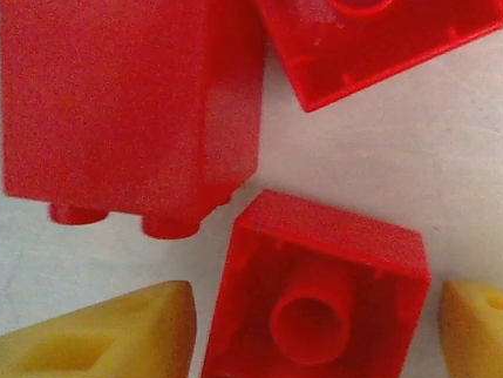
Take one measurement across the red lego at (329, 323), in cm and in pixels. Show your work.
Actual span ≈ 3.1 cm
Edge pixels: (218, 297), (408, 342)
Span in pixels = √((408 - 218)² + (342 - 297)²) = 195 px
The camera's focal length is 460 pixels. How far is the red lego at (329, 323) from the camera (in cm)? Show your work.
Depth = focal length × actual span / span in pixels = 460 × 3.1 / 195 = 7.3 cm
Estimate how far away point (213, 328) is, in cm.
7.4
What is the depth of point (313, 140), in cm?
9.1
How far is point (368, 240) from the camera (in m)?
0.079
